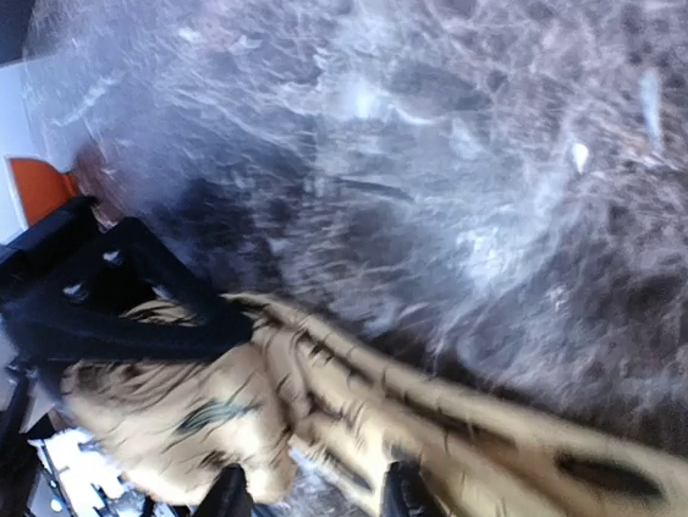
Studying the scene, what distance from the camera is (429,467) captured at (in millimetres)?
86

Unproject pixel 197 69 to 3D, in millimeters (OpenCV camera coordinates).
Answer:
(-43, -57, 111)

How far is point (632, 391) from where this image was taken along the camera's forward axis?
5.6 cm

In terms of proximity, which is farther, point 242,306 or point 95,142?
point 95,142

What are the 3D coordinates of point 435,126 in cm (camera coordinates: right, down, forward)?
(1.6, -2.2, 6.8)

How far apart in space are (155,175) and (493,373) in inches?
5.86

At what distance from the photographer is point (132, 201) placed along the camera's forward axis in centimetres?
19.7

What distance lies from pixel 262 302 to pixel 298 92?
69 millimetres

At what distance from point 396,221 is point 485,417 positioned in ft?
0.14

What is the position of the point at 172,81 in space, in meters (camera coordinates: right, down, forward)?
(-0.057, -0.060, 0.124)

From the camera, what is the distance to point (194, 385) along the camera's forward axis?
119 mm

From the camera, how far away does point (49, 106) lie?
0.31 metres

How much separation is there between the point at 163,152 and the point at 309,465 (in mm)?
139

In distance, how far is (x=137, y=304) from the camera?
14.8 cm

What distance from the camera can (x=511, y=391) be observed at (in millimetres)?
75

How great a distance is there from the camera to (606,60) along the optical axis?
4.4 centimetres

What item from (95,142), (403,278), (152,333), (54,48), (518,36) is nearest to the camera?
(518,36)

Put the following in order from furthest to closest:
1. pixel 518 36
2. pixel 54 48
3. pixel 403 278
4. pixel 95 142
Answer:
pixel 54 48, pixel 95 142, pixel 403 278, pixel 518 36

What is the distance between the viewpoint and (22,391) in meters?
0.12

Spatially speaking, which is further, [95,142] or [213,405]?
[95,142]

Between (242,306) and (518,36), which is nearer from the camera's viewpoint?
(518,36)

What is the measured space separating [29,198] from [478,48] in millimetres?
352

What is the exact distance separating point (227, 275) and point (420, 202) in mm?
89
